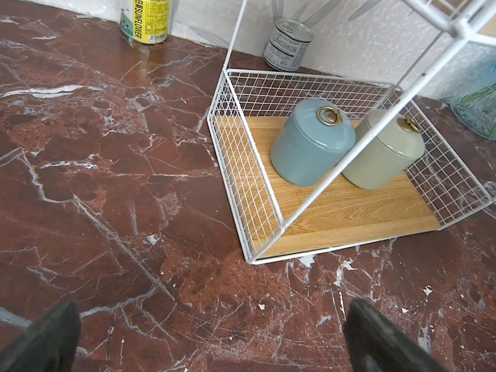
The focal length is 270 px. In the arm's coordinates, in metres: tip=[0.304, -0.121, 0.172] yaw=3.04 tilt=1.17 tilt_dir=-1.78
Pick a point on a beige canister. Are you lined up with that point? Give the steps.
Beige canister: at (394, 149)
Going straight down, the gripper lands at: (158, 360)
Gap right in the image ≈ 0.236 m
Gap up in the image ≈ 0.185 m
Image right, in the arm's axes = (cos(yaw), sin(yaw)) = (cos(3.04), sin(3.04)) = (-0.995, 0.101)
Image up, in the arm's axes = (-sin(yaw), cos(yaw)) = (-0.101, -0.995)
Move = gap right * image right + gap up * image up = 0.236 * (-0.995, 0.101) + 0.185 * (-0.101, -0.995) = (-0.254, -0.160) m
Target = tip + move = (0.304, -0.121) + (-0.254, -0.160) = (0.050, -0.281) m
Distance to move = sqrt((-0.254)^2 + (-0.160)^2) = 0.300 m
Lined up (within 0.02 m)? 0.300 >= 0.02, so no
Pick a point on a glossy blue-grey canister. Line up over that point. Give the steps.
Glossy blue-grey canister: at (316, 138)
Going straight down, the gripper lands at: (158, 360)
Gap right in the image ≈ 0.134 m
Gap up in the image ≈ 0.177 m
Image right, in the arm's axes = (cos(yaw), sin(yaw)) = (cos(3.04), sin(3.04)) = (-0.995, 0.101)
Image up, in the arm's axes = (-sin(yaw), cos(yaw)) = (-0.101, -0.995)
Move = gap right * image right + gap up * image up = 0.134 * (-0.995, 0.101) + 0.177 * (-0.101, -0.995) = (-0.151, -0.163) m
Target = tip + move = (0.304, -0.121) + (-0.151, -0.163) = (0.153, -0.284) m
Distance to move = sqrt((-0.151)^2 + (-0.163)^2) = 0.222 m
Lined up already (within 0.02 m)? 0.222 >= 0.02, so no
